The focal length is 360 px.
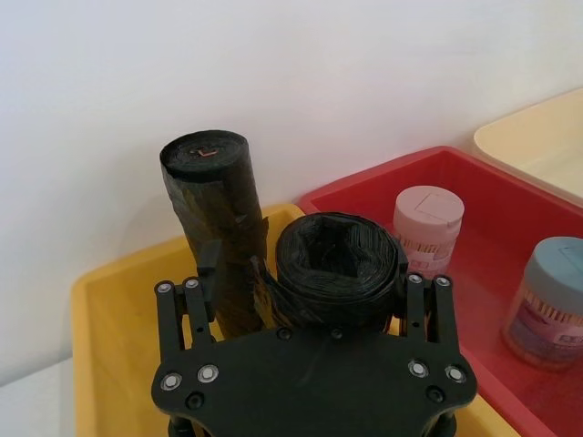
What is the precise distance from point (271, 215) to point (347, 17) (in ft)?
0.530

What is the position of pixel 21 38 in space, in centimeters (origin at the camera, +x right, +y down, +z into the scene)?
(-15.0, -9.6, 19.6)

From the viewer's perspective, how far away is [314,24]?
0.858 feet

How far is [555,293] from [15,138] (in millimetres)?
325

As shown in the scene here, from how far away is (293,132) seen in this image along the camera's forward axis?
30.4 centimetres

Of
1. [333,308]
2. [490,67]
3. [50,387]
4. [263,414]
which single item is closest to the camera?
[263,414]

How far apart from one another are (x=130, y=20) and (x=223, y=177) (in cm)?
13.2

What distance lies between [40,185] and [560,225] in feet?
1.194

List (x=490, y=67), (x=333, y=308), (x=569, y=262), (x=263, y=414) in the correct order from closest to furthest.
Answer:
(x=263, y=414) → (x=333, y=308) → (x=569, y=262) → (x=490, y=67)

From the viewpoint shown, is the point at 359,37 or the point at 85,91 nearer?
the point at 85,91

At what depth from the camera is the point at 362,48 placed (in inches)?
11.34

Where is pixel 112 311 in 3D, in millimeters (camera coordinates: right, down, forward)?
(-131, 72, 259)

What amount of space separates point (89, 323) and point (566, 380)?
30.4cm

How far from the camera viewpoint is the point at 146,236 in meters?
0.272

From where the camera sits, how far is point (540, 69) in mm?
401

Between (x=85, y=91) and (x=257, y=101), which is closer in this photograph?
(x=85, y=91)

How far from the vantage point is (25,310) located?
0.834ft

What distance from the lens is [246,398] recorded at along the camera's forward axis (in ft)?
0.326

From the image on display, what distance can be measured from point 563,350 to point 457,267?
4.10 inches

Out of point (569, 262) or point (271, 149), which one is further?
point (271, 149)

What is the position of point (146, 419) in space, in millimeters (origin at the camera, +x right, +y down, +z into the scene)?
(-95, 133, 230)

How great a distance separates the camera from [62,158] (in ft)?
0.739

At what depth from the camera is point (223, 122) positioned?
0.271m
